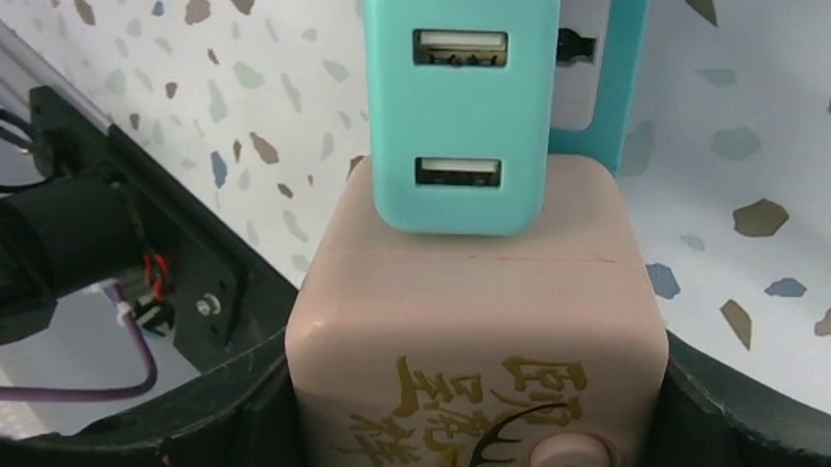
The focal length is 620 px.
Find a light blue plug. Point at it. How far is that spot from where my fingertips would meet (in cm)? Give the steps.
Where the fingertips would meet: at (477, 310), depth ≈ 14.9 cm
Light blue plug: at (461, 13), depth ≈ 7.9 cm
Ahead = object depth − fingertip depth = 7.9 − 14.9 = -7.0 cm
Right of the fingertips ≈ -0.1 cm
Down from the fingertips ≈ -4.6 cm
Straight-line distance = √(ahead² + right² + down²) = √((-7.0)² + (-0.1)² + (-4.6)²) = 8.4 cm
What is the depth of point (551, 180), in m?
0.118
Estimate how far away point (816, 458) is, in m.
0.051
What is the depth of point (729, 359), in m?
0.214
